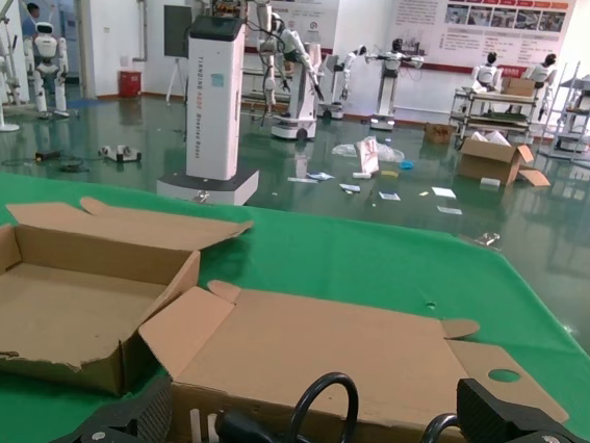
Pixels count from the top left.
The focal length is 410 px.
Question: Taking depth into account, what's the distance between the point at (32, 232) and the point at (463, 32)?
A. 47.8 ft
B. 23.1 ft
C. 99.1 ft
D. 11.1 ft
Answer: B

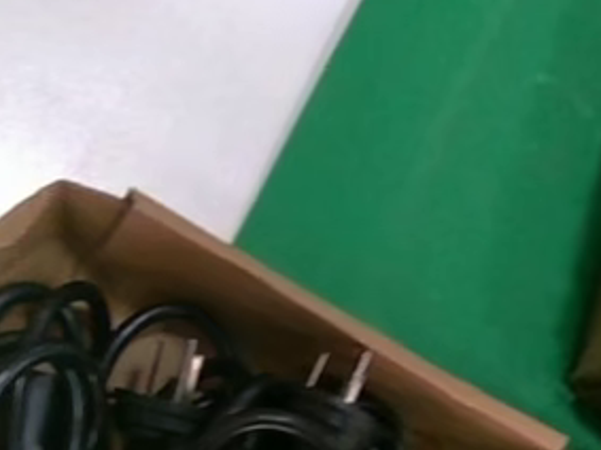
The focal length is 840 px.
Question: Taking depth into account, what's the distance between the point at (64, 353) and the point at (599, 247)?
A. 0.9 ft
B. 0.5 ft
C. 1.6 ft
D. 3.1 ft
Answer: A

